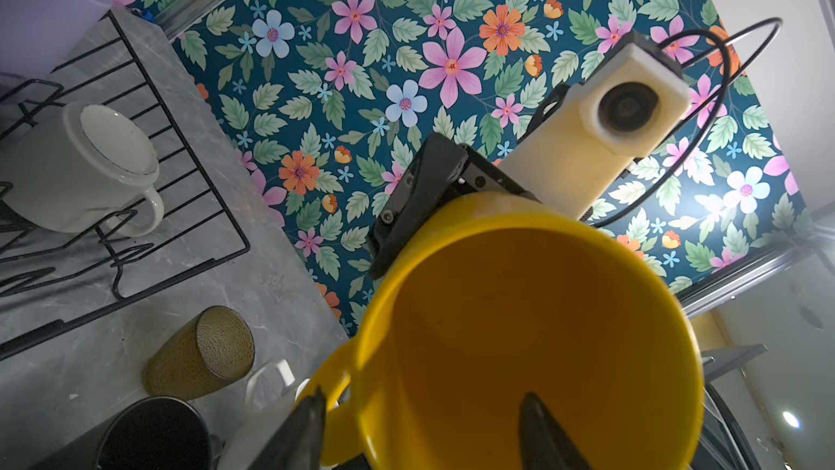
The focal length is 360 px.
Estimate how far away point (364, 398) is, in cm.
9.6
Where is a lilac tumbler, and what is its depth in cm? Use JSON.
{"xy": [34, 5], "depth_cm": 28.6}
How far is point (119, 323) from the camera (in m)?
0.354
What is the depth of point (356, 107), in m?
0.759
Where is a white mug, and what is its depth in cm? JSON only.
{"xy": [73, 173], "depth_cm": 28.8}
